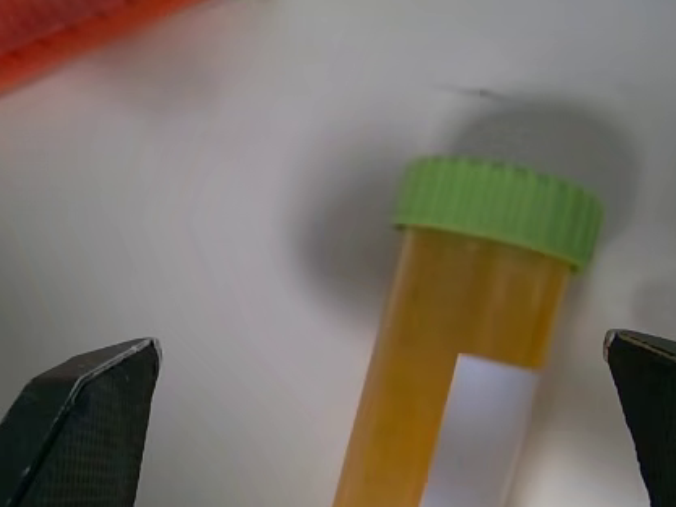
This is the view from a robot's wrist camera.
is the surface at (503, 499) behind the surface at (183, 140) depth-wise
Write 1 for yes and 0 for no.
0
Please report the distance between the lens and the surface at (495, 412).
The camera's distance to the surface at (495, 412) comes out to 4.3 in.
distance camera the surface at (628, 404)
In this image, the depth of the surface at (628, 404) is roughly 3.8 in.
